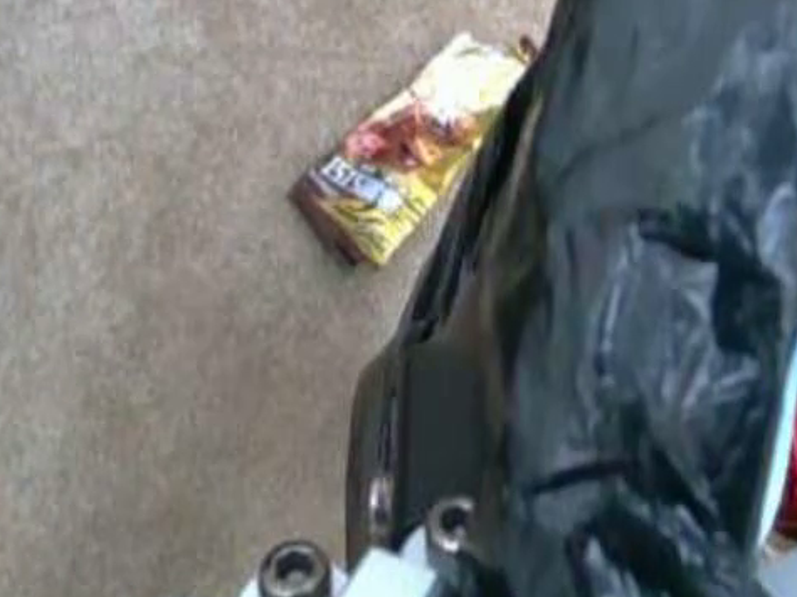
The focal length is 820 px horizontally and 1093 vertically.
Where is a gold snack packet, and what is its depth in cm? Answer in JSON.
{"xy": [369, 192], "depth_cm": 54.3}
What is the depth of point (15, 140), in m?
0.481
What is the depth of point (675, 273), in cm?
7.4
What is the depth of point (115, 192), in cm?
49.6
